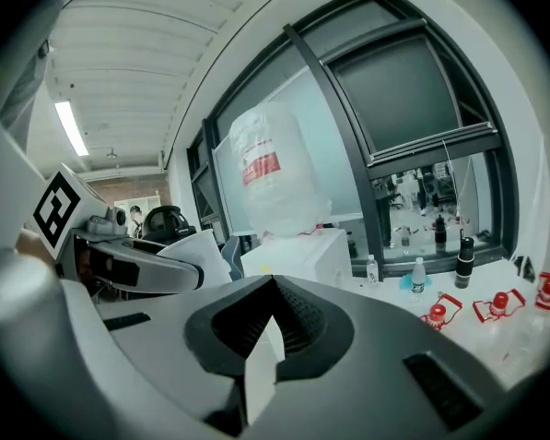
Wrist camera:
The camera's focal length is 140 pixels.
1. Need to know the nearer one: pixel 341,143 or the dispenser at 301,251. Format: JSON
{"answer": "dispenser at 301,251"}
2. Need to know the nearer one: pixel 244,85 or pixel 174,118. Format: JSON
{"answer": "pixel 244,85"}
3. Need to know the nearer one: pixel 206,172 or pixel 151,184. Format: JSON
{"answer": "pixel 206,172"}
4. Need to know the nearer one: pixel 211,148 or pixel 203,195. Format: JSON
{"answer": "pixel 211,148"}
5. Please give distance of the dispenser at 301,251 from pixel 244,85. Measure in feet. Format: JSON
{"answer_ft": 6.3}
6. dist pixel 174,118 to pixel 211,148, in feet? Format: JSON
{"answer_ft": 3.2}
